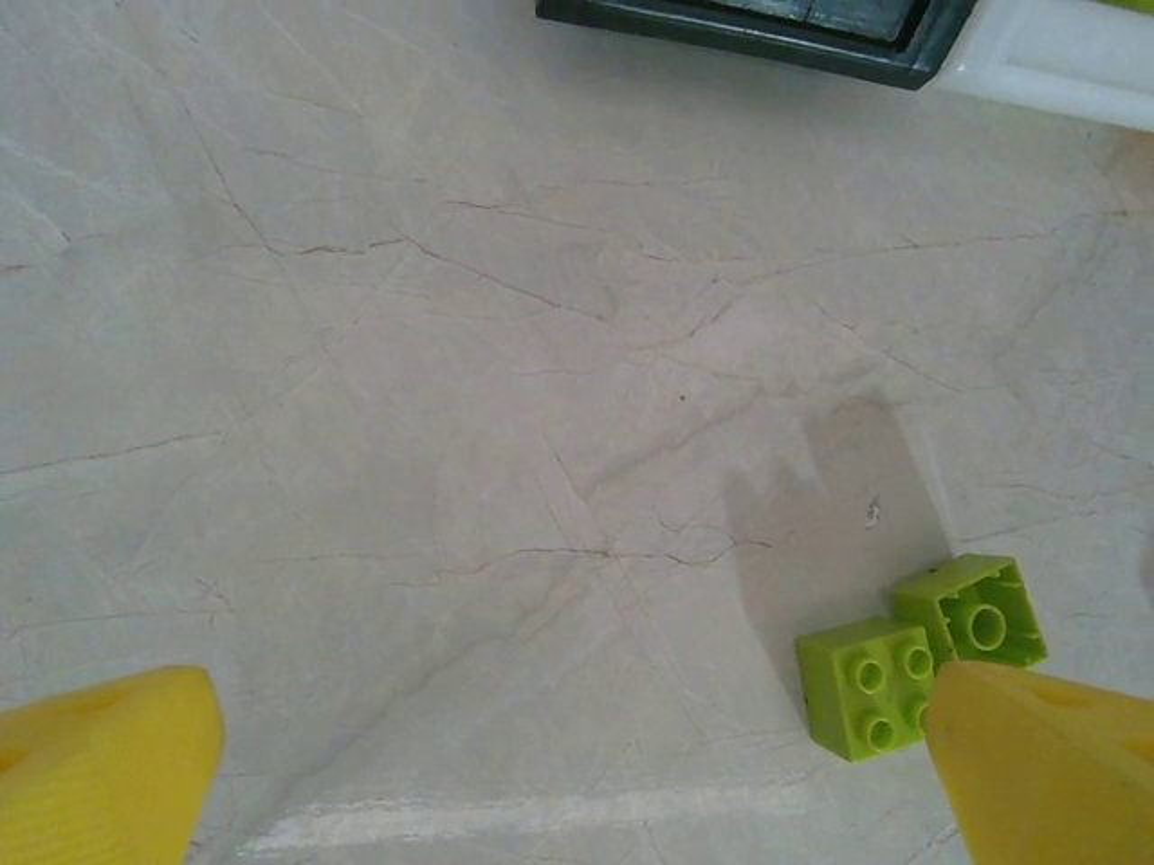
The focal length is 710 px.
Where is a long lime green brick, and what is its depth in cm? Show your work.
Pixel: (868, 671)
Endpoints: (853, 623), (885, 752)
Apparent size = √((885 - 853)² + (752 - 623)²) = 133 px
Physical size ≈ 3.5 cm
Distance = focal length · physical size / apparent size = 710 · 3.5 / 133 = 18.7 cm
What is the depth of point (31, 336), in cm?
16.9
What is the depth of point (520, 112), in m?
0.206
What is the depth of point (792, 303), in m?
0.222
